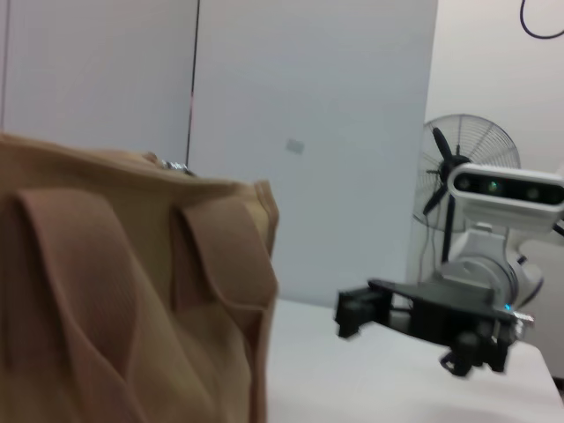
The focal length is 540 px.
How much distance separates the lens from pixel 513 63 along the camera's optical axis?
259.6cm

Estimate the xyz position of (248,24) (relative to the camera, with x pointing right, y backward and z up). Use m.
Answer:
(-0.046, -0.919, 0.323)

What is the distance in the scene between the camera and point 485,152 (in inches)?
106.49

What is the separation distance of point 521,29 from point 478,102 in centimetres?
38.2

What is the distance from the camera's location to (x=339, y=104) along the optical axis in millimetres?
903

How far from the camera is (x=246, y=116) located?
0.94m

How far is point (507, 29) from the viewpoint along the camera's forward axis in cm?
258.8

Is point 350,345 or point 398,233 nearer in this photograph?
point 350,345

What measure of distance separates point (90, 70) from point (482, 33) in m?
2.38

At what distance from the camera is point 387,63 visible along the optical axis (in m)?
0.88

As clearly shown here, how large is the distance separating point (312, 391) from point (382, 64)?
0.54 meters

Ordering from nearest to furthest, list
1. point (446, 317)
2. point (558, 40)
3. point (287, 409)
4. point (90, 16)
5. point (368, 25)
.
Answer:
point (446, 317) → point (287, 409) → point (90, 16) → point (368, 25) → point (558, 40)

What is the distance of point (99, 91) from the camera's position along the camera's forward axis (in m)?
0.72

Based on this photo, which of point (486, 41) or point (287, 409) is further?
point (486, 41)

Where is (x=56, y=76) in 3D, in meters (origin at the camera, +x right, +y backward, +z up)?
(-0.262, -0.649, 0.165)

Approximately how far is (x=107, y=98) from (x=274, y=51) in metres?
0.31

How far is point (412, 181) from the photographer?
886mm

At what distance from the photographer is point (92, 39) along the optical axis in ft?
2.28

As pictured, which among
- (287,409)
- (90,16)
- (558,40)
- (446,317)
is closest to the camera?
(446,317)

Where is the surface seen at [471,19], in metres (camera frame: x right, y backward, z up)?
(0.942, -2.623, 0.940)

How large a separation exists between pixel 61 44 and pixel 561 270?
2.56 metres

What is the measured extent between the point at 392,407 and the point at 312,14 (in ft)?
2.06

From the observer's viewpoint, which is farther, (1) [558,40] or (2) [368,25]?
(1) [558,40]
